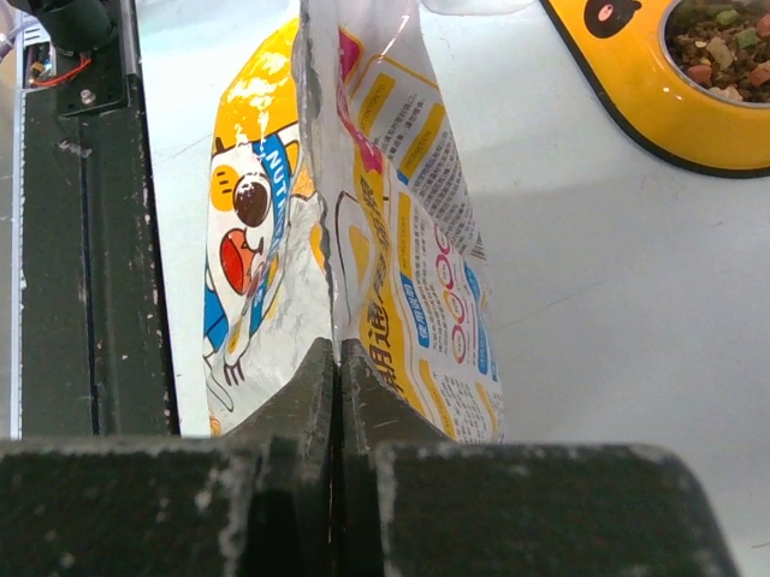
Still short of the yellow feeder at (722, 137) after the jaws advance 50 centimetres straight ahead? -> no
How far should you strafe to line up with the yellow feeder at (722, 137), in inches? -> right by 12.6 inches
